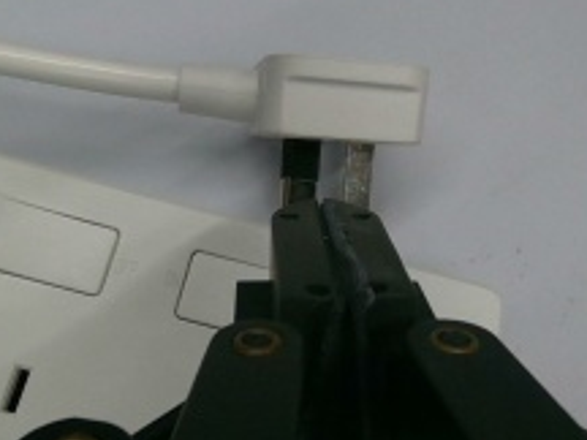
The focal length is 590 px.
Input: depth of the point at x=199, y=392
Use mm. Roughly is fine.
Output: about 64 mm
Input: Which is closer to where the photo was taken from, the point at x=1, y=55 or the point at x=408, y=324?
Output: the point at x=408, y=324
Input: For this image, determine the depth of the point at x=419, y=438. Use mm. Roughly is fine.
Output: about 70 mm
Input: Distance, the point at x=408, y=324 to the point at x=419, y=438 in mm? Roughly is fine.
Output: about 15 mm
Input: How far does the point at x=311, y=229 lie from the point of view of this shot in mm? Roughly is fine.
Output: about 97 mm
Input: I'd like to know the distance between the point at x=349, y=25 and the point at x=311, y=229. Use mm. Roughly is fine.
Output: about 94 mm
